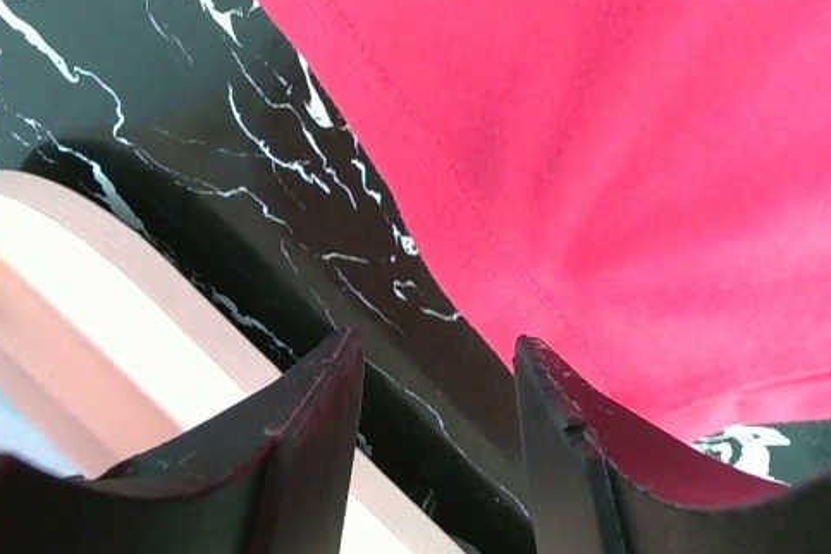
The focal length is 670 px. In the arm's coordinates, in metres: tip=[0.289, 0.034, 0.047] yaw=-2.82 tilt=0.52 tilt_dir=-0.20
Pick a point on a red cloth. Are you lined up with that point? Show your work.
Red cloth: at (663, 90)
Spot straight below the gripper: (503, 261)
Error right in the picture ≈ 0.032 m
Error up in the picture ≈ 0.054 m
Picture right, in the arm's axes = (cos(yaw), sin(yaw)) = (cos(-2.82), sin(-2.82)) = (-0.949, -0.316)
Picture up, in the arm's axes = (-sin(yaw), cos(yaw)) = (0.316, -0.949)
Move = error right * picture right + error up * picture up = 0.032 * (-0.949, -0.316) + 0.054 * (0.316, -0.949) = (-0.013, -0.061) m
New position = tip + move = (0.289, 0.034) + (-0.013, -0.061) = (0.276, -0.027) m
Distance to move = sqrt((-0.013)^2 + (-0.061)^2) = 0.062 m
Lined up (within 0.02 m)? 0.062 >= 0.02, so no
